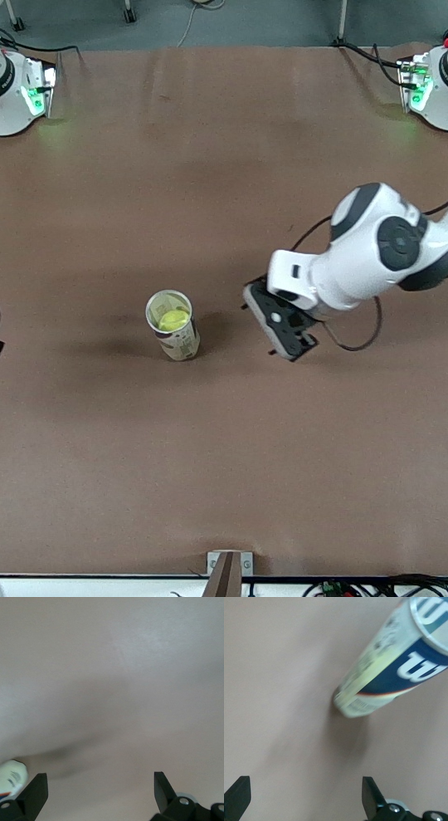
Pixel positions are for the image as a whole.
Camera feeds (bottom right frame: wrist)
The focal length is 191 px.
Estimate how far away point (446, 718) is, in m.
0.376
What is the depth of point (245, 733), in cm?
28.6
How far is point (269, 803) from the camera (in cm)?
27.0
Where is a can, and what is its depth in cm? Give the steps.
Pixel: (395, 664)
Opposite edges: (386, 620), (422, 683)
Span in the image = sqrt((422 - 386)^2 + (683 - 620)^2) = 73 px
Real span ≈ 7.5 cm
Depth = focal length * real span / span in the image = 191 * 7.5 / 73 = 19.6 cm
